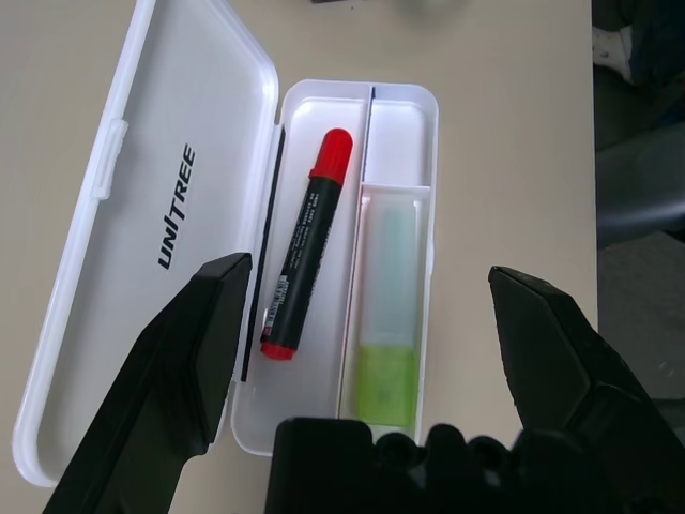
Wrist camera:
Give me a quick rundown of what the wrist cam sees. An open white plastic case with UNITREE on its lid sits on a beige table. Inside are a black and red marker and a translucent item with a green end. Black gripper jaws show at the bottom of the frame, and part of someone's shoe is visible at the upper right.
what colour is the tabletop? Beige
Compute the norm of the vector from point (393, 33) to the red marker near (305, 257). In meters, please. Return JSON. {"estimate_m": 0.154}
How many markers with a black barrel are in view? There is one.
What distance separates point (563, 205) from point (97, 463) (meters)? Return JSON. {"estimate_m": 0.224}
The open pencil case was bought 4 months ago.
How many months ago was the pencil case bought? It was bought 4 months ago.
